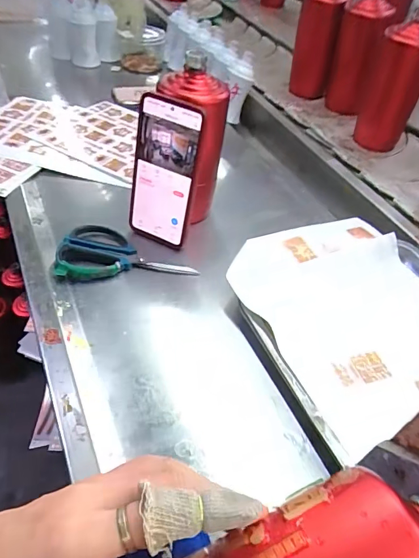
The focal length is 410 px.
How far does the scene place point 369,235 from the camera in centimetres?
54.9

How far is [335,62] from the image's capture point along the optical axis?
845 mm

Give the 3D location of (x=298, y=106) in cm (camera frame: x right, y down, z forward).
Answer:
(18.0, -34.8, 85.9)

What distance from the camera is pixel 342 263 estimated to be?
0.517 m

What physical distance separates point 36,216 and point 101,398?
0.943 feet

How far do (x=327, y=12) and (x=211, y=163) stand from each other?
0.504m

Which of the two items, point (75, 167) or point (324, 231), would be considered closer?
point (324, 231)

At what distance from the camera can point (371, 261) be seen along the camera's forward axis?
20.77 inches

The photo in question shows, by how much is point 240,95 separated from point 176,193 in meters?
0.434

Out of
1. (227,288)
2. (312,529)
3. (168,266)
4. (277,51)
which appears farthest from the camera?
(277,51)

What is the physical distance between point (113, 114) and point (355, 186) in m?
0.459

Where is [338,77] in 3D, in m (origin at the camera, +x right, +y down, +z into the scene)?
(0.256, -0.399, 0.845)

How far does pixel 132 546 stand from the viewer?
0.597 feet

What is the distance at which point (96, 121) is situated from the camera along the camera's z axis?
763 millimetres

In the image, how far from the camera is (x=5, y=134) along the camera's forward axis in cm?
68.2

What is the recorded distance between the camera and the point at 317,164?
69.6 cm

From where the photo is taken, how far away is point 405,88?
0.695m

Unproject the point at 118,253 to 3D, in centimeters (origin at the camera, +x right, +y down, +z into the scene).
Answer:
(-11.0, -3.1, 50.4)

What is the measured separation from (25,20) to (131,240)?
0.937 meters

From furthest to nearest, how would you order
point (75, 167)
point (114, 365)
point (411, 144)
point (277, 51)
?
point (277, 51), point (411, 144), point (75, 167), point (114, 365)

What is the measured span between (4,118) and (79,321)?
1.525 ft

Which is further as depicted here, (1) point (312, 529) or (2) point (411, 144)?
(2) point (411, 144)

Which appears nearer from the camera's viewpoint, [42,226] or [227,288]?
[227,288]
